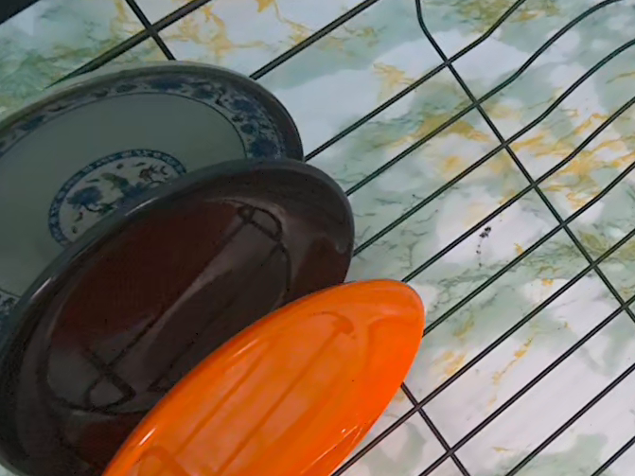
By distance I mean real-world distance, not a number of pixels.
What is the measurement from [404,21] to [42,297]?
258 millimetres

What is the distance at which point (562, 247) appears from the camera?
33.4 cm

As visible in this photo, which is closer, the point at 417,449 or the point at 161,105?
the point at 161,105

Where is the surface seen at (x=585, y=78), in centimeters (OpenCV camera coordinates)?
(15.6, -9.0, 35.8)

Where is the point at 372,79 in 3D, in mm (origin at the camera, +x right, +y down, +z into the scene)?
(35, -86, 386)

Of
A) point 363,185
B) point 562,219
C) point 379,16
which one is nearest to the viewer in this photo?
point 562,219

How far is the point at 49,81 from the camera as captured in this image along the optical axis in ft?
1.374

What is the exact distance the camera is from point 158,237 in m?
0.240

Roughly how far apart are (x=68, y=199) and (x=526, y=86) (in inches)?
9.37

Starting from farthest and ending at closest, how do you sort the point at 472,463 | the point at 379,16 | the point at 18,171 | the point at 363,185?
the point at 379,16, the point at 363,185, the point at 472,463, the point at 18,171

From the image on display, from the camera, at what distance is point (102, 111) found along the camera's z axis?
10.01 inches

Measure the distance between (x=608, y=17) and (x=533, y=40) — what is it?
5.0 centimetres

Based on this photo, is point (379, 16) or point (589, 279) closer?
point (589, 279)

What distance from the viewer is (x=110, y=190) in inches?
11.16

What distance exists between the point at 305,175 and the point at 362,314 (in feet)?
0.175

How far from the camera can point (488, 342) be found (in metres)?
0.327

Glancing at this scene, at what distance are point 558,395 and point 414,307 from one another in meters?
0.111

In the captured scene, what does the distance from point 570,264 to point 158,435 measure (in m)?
0.223

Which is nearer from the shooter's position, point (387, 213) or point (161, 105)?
point (161, 105)

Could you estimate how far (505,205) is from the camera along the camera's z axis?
0.346 meters

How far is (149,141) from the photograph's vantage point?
0.275 metres

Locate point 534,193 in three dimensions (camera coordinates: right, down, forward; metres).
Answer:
(0.121, -0.026, 0.347)

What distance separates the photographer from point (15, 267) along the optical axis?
28.2 centimetres
